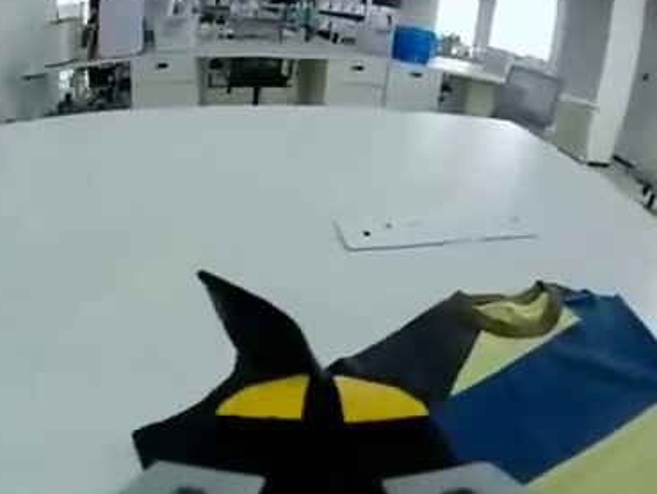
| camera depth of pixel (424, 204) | 51.9 centimeters. |
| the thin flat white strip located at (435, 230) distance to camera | 46.1 centimeters. |
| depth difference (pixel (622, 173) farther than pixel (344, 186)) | 299.2 centimeters. |
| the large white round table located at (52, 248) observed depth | 34.4 centimeters. |
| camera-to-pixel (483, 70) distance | 285.9 centimeters. |
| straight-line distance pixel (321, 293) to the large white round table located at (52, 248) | 30.9 centimeters. |
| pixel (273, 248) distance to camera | 39.8 centimeters. |
